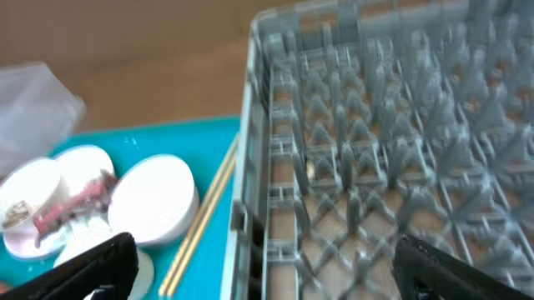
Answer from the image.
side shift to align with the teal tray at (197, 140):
11 cm left
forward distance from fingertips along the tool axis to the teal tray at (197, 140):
34 cm
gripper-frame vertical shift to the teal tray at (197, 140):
10 cm down
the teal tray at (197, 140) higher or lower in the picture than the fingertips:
higher
